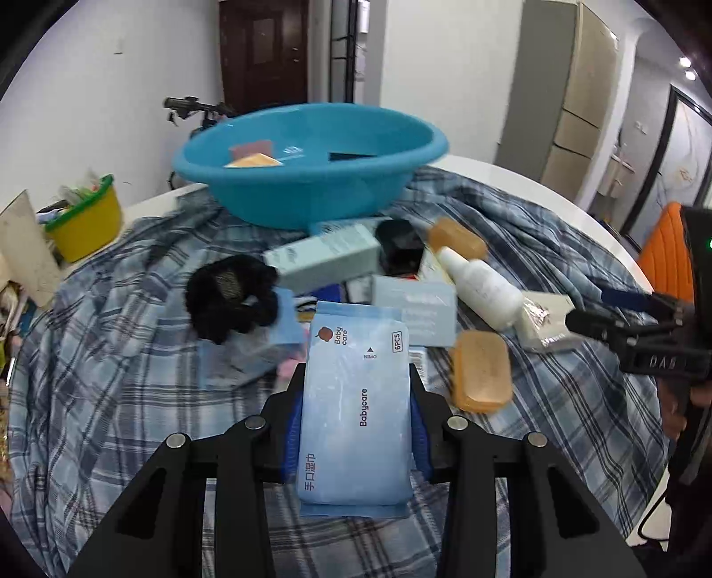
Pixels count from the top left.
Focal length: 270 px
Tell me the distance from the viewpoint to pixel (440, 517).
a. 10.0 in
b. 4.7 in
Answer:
b.
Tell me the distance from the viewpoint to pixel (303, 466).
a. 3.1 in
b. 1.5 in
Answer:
a.
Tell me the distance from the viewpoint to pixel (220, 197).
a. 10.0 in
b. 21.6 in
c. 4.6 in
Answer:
a.
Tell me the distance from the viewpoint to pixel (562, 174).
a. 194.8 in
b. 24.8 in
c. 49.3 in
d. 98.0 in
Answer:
c.
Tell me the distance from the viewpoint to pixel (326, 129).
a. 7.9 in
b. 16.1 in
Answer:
b.
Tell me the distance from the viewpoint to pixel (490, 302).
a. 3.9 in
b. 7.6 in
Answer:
b.
